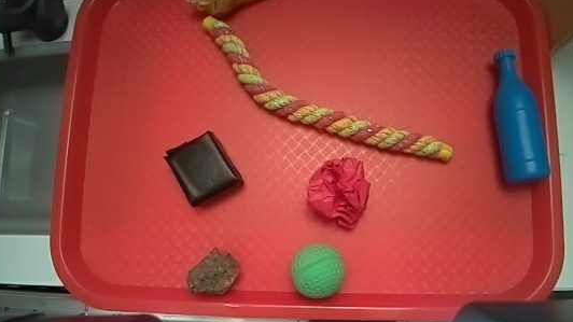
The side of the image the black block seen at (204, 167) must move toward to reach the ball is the right.
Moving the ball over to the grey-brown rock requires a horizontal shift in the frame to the left.
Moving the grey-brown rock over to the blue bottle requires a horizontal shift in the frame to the right.
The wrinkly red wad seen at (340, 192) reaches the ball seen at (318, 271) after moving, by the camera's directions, 1.7cm left, 6.0cm down and 0.2cm back.
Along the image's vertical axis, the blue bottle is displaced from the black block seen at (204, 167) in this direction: up.
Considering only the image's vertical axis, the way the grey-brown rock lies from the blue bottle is down.
